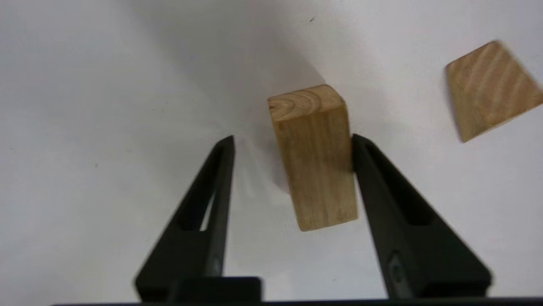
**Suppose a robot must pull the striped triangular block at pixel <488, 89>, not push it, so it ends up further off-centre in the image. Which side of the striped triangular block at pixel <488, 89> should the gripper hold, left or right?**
right

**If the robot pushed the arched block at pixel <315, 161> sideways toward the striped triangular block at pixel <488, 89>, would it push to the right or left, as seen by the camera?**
right

